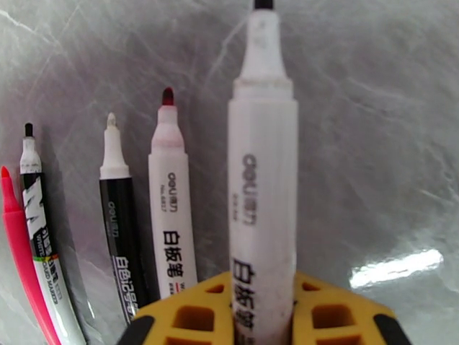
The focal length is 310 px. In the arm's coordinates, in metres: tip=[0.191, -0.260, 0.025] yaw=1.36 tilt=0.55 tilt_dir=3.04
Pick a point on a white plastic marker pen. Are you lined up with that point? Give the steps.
White plastic marker pen: at (261, 145)
Where the gripper would land: (272, 282)
Error right in the picture ≈ 0.000 m
Error up in the picture ≈ 0.044 m
Picture right, in the arm's axes = (cos(yaw), sin(yaw)) = (cos(1.36), sin(1.36)) = (0.209, 0.978)
Picture up, in the arm's axes = (-sin(yaw), cos(yaw)) = (-0.978, 0.209)
Move = error right · picture right + error up · picture up = 0.000 · (0.209, 0.978) + 0.044 · (-0.978, 0.209) = (-0.043, 0.009) m
Target = tip + move = (0.191, -0.260) + (-0.043, 0.009) = (0.148, -0.251) m
Length of the move = √((-0.043)² + 0.009²) = 0.044 m
Lined up (within 0.02 m)? 0.044 ≥ 0.02, so no
